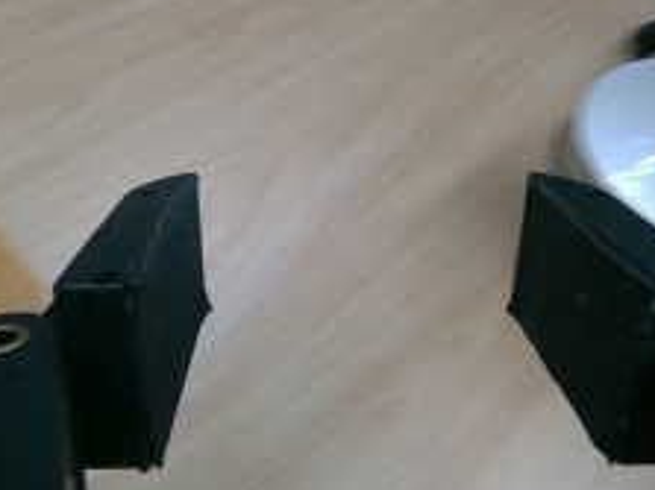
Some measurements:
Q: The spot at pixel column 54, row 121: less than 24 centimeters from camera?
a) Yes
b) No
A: b
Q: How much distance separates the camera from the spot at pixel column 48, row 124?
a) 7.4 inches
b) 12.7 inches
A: b
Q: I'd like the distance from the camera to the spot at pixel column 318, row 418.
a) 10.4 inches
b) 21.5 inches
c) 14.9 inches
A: a
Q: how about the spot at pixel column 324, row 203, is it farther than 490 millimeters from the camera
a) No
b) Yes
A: a
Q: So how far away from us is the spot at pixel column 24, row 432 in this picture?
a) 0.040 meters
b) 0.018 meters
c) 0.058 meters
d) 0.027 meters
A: c
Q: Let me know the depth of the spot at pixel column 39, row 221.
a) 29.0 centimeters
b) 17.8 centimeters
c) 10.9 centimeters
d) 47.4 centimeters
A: a
